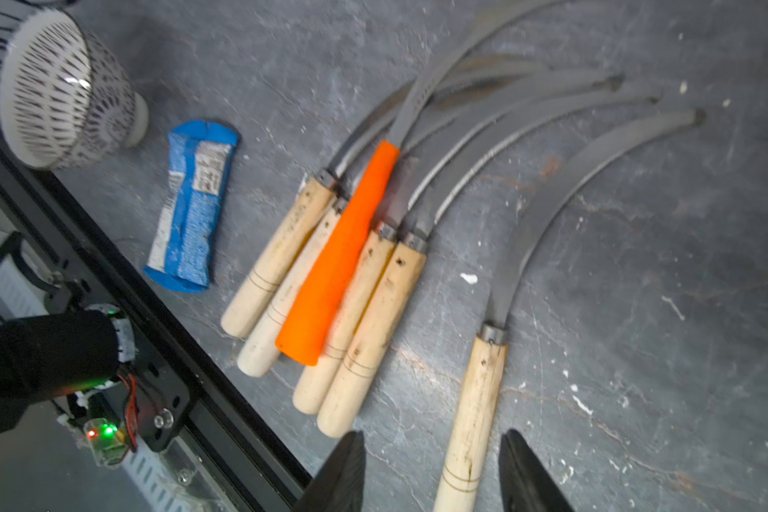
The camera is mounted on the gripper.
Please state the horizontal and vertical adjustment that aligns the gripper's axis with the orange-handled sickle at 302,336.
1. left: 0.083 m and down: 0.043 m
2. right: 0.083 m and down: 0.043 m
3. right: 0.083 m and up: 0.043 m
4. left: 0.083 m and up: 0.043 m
1

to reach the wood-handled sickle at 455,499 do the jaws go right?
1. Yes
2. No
1

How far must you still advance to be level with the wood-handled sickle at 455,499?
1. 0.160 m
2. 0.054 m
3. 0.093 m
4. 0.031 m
2

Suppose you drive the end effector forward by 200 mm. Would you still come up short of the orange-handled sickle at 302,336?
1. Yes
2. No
2

